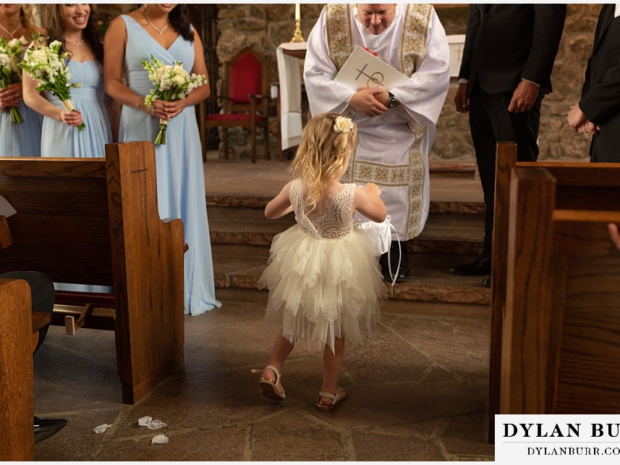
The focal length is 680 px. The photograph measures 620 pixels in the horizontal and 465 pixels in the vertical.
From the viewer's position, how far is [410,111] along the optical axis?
11.8ft

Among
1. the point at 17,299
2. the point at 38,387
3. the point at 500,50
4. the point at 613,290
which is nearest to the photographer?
the point at 613,290

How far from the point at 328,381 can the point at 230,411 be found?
0.39 m

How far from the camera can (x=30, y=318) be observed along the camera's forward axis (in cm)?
193

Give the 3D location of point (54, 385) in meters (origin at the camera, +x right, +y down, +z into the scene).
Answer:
(-1.08, 0.65, 2.88)

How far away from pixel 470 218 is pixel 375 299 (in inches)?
87.2

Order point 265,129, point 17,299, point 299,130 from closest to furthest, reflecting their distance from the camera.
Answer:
point 17,299
point 299,130
point 265,129

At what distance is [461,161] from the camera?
7717 mm

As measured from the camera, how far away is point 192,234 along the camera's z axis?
12.4ft

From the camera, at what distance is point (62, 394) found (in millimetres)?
2783

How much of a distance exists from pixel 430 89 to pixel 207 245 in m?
1.51

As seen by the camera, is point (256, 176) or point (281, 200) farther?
point (256, 176)

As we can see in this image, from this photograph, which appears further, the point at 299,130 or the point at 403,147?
the point at 299,130

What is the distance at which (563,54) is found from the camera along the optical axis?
23.2ft

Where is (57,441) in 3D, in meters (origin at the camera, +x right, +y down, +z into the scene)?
(-0.88, 0.73, 2.36)

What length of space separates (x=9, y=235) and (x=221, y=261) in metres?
2.10

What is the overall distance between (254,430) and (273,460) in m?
0.21

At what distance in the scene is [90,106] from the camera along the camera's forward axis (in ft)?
12.4

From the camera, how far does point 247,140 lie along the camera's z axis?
8.72 meters

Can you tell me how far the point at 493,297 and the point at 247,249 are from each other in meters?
2.49

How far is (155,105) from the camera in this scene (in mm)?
3560

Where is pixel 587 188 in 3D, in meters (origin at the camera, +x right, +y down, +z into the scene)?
(0.83, -0.13, 2.01)

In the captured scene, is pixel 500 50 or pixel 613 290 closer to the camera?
pixel 613 290
